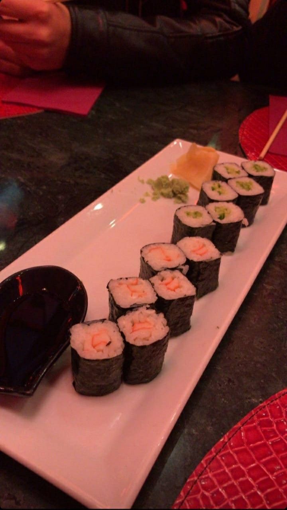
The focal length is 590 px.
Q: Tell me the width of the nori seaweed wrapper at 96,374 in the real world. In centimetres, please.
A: 2.5 centimeters
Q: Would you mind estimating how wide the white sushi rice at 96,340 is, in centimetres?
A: 2.8 centimeters
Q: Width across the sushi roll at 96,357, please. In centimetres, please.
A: 2.6 centimeters
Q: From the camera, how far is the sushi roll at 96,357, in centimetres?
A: 29.8 centimeters
